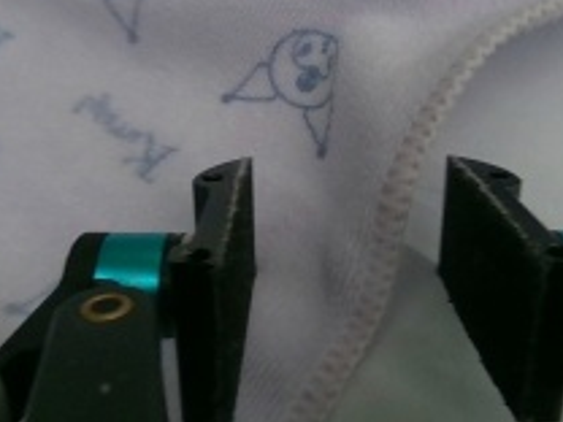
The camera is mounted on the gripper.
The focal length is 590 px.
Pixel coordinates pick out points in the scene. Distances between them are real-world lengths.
How far is point 280,312 from point 25,125? Roughly is fine.
Answer: roughly 3 inches
Checking: how far is point 328,52 from point 112,58? Roughly is fine.
Answer: roughly 2 inches
For this image, determine the depth of point 142,98. Roughly is fine.
Answer: roughly 5 inches
